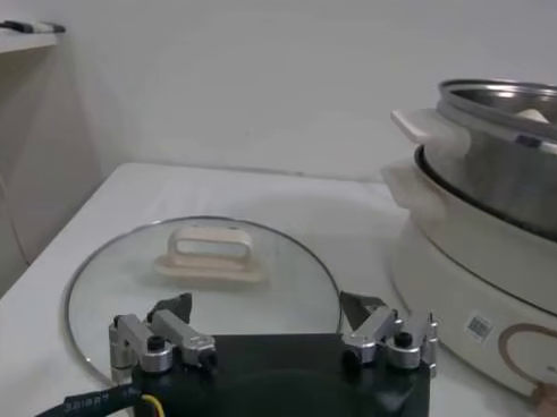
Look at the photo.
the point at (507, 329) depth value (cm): 30.7
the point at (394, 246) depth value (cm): 52.0
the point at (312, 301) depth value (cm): 39.6
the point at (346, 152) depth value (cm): 68.9
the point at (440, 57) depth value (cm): 62.1
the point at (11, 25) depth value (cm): 50.0
